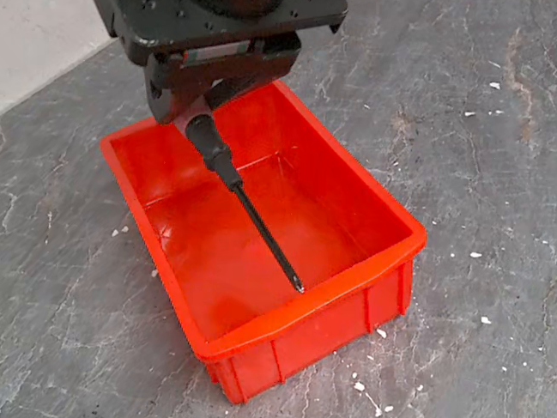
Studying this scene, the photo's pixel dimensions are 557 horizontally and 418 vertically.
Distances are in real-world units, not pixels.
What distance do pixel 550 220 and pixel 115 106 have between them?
403mm

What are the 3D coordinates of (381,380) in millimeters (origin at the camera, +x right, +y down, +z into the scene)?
(59, 91, 312)

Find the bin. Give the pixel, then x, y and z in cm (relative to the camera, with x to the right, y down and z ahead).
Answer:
[306,345], at (1.6, 7.1, 31.0)

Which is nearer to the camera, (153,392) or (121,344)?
(153,392)

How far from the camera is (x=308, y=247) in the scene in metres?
0.394

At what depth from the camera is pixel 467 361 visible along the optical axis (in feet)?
1.026

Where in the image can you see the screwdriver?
(248, 203)

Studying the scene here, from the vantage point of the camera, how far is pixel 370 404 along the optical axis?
302 millimetres

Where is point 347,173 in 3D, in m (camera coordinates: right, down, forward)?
(0.044, -0.018, 0.360)

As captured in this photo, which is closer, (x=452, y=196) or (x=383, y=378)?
(x=383, y=378)

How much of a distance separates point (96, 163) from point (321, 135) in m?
0.226

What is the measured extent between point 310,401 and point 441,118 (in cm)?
27.7

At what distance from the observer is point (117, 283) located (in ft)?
1.320

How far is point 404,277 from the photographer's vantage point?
316 millimetres

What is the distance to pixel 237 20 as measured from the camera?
0.249 m

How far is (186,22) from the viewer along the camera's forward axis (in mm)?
240

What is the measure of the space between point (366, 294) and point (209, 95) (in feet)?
0.408

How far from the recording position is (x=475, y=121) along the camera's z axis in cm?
48.0
